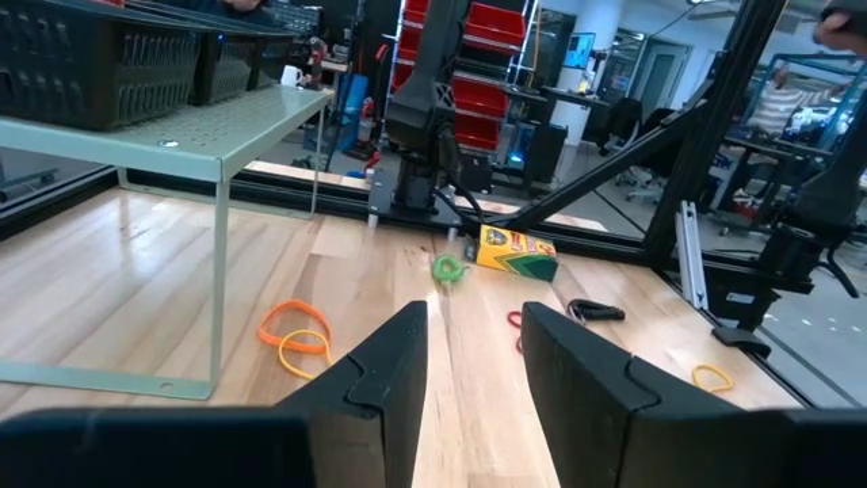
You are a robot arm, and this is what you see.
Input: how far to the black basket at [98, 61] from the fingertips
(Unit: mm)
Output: 209 mm
